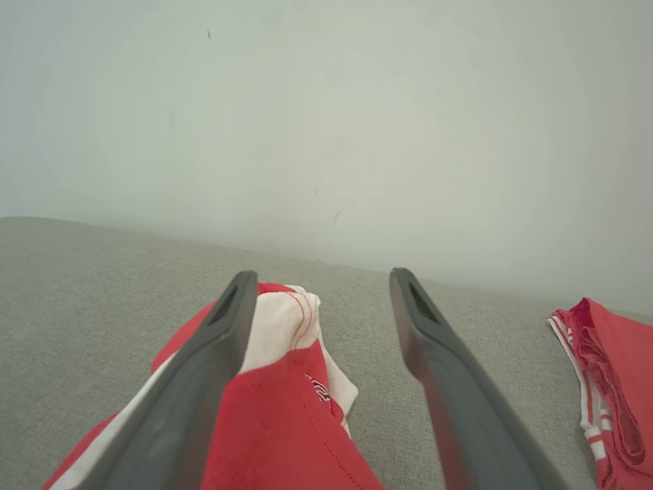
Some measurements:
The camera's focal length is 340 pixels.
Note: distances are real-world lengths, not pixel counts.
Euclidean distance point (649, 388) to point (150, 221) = 71.5 cm.
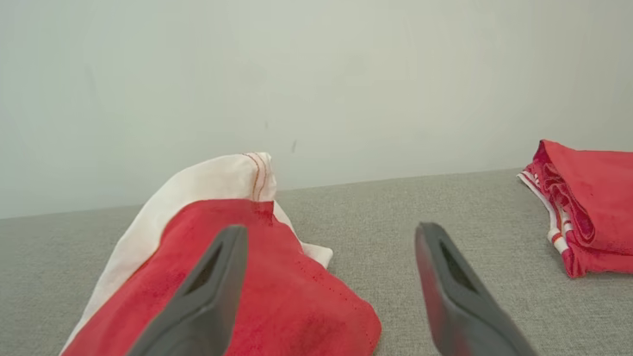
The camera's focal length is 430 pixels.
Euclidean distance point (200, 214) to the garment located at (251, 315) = 5.4 cm.
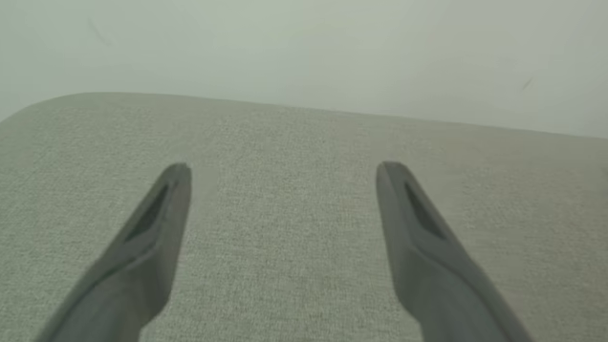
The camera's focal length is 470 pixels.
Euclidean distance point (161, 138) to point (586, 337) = 32.6 cm.
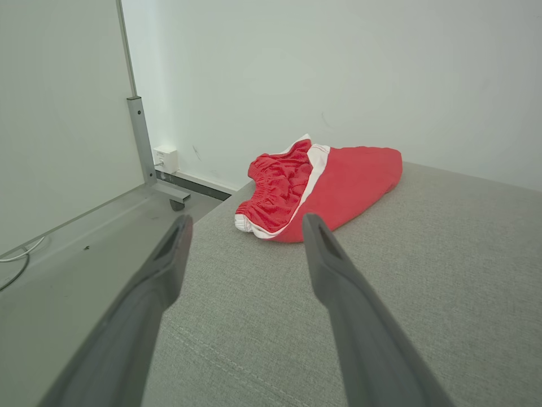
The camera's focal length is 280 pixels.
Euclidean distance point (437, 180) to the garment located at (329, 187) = 18.5 cm.
